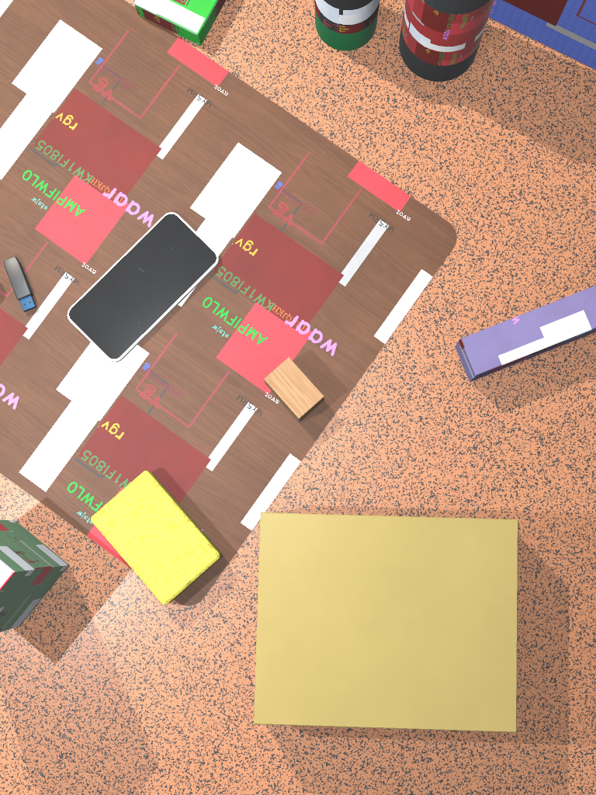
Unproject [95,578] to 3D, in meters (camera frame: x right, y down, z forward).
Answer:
(-0.186, 0.167, 1.105)

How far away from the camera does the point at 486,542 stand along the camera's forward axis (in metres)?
1.02

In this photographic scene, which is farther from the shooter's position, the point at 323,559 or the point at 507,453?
the point at 507,453

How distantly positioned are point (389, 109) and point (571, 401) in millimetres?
328

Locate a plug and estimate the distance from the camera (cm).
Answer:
[19, 283], 112.6 cm

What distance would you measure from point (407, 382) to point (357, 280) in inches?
4.22

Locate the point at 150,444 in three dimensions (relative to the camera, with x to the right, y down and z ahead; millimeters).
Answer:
(-138, 44, 1117)

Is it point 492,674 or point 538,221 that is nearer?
point 492,674

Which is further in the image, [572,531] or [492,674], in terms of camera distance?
[572,531]

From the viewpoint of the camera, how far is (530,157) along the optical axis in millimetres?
1142

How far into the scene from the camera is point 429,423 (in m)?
1.11

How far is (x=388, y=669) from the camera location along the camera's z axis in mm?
1012

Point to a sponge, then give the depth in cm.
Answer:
(156, 537), 107.5 cm

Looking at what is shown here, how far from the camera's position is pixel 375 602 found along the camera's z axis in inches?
40.11

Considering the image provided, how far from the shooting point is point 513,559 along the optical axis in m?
1.02

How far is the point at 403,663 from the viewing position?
1.01 m

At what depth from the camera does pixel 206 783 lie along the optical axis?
42.61 inches

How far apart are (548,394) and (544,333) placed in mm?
69

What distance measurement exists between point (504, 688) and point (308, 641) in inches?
6.67
